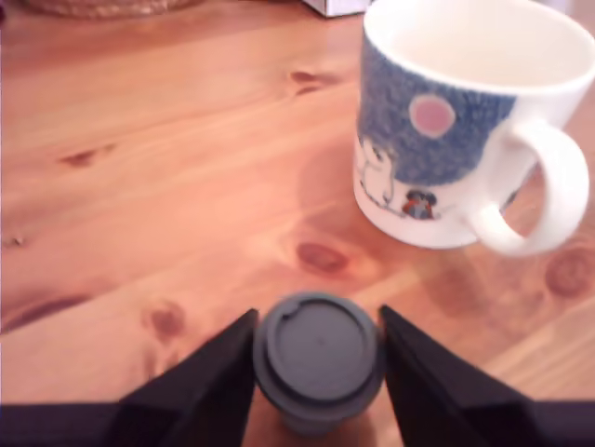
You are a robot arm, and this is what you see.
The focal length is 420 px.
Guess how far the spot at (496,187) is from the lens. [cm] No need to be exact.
15 cm
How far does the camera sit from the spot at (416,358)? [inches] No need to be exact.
4 in
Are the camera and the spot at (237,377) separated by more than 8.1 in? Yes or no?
no
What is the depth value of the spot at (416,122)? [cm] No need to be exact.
14 cm
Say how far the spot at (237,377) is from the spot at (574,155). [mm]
113 mm
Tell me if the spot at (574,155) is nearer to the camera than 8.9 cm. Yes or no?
no
